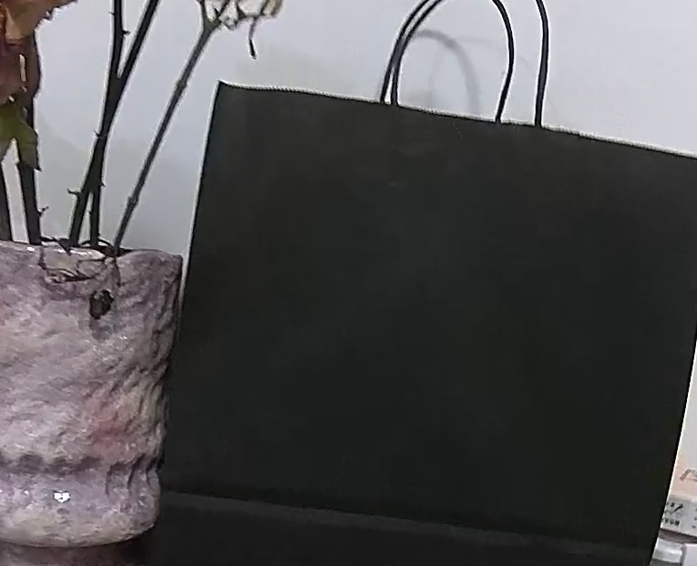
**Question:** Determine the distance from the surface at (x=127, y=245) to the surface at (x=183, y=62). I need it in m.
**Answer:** 0.125 m

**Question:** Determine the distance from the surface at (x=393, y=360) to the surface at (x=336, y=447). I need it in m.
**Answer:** 0.048 m

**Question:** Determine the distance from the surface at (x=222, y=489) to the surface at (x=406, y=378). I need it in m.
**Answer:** 0.102 m

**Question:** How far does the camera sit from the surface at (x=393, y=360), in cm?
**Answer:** 31.4 cm

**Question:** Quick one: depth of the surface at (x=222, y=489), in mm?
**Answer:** 309 mm

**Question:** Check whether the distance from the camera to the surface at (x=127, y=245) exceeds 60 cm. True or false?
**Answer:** False

